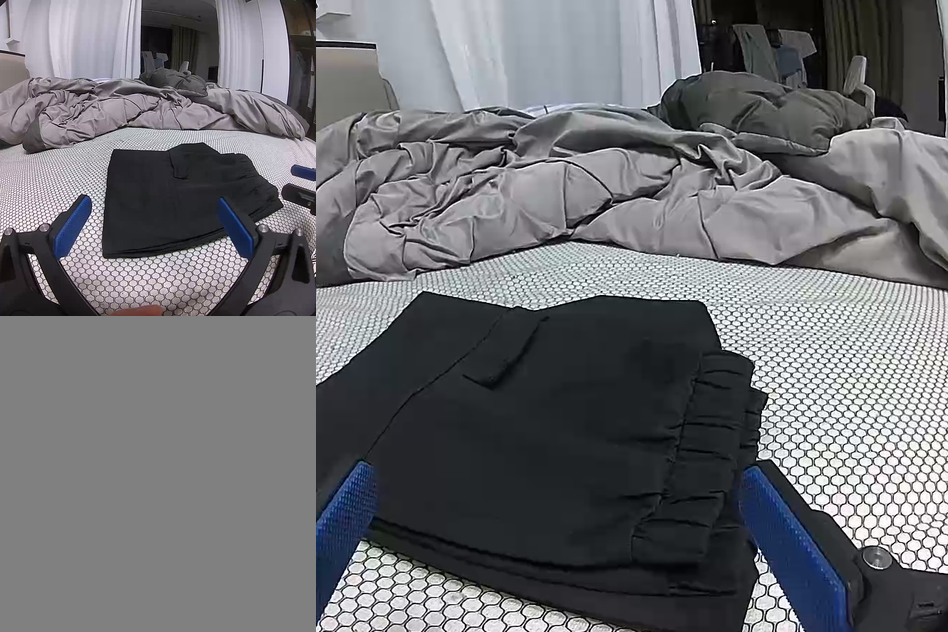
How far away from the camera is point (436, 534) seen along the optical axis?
0.18 meters

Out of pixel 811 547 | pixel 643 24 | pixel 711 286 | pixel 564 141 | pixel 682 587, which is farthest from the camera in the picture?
pixel 643 24

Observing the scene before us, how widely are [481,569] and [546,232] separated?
2.060 feet

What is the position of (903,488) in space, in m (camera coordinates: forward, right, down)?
(0.242, 0.191, 0.111)

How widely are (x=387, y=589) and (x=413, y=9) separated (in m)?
2.50

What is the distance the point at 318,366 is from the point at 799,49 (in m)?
3.34

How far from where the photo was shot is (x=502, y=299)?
0.57 m

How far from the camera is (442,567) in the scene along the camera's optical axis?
6.89 inches

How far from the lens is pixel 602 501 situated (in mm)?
203

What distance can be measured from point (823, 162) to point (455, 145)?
2.490 ft

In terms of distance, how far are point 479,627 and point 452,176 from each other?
34.92 inches

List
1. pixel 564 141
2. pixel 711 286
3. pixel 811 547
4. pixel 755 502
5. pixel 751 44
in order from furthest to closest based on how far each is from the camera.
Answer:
1. pixel 751 44
2. pixel 564 141
3. pixel 711 286
4. pixel 755 502
5. pixel 811 547

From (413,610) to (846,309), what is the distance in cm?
51.9

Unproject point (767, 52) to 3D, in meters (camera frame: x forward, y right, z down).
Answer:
(2.418, 0.963, -1.713)

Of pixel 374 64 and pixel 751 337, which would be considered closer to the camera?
pixel 751 337

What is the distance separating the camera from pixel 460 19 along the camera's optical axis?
1.65 metres

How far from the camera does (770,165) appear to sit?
27.73 inches

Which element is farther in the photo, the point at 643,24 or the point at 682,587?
the point at 643,24

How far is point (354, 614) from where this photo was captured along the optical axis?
0.15m

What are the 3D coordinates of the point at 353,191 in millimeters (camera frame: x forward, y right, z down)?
(764, -573, -276)

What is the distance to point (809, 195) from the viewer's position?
63.8cm

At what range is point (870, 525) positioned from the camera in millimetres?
218
